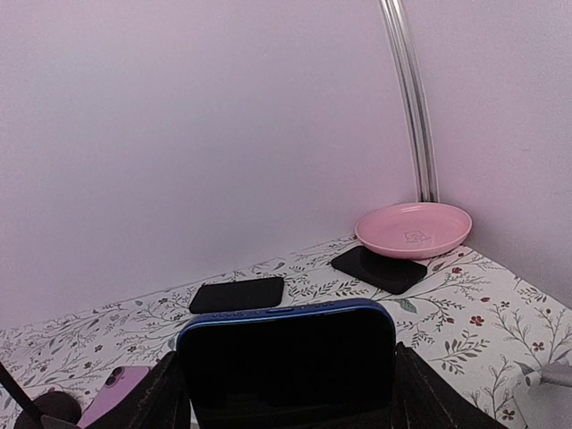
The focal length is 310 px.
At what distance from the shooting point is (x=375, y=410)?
8.7cm

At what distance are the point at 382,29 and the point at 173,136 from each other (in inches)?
16.73

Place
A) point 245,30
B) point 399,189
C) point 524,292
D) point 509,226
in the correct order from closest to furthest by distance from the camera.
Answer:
point 524,292, point 509,226, point 245,30, point 399,189

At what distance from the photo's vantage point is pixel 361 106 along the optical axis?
513 millimetres

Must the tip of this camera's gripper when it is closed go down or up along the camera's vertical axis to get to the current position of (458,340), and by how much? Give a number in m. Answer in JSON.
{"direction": "down", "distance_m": 0.080}

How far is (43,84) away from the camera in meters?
0.39

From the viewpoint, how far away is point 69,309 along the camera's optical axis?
1.647 feet

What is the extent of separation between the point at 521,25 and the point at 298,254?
500mm

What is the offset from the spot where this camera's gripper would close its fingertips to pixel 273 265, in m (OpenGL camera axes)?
(-0.025, -0.040, -0.434)

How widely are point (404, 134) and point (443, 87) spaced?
12.8 centimetres

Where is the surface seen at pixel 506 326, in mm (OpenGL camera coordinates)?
(234, -122, -252)

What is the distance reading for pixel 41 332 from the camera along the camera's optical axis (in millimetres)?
453

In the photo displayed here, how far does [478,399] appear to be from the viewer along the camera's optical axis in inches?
7.58

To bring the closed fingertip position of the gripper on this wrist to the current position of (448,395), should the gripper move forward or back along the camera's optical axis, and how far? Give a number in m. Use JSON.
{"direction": "back", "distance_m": 0.033}

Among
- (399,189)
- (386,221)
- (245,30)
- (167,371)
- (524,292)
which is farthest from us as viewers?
(399,189)

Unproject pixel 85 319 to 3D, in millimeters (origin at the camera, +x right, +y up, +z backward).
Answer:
(-392, -207, -478)

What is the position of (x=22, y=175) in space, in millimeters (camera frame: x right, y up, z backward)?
(-498, 70, -421)

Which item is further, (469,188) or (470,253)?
(469,188)

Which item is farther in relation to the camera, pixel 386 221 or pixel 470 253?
pixel 386 221

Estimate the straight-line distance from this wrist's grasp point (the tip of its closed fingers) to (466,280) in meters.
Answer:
0.34

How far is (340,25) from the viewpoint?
0.47 m

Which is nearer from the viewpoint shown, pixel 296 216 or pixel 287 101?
pixel 287 101

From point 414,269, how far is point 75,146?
58.0 cm

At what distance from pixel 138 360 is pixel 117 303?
0.21 meters

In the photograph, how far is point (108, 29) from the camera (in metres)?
0.39

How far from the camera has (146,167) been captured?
47.1cm

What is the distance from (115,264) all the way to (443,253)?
555 millimetres
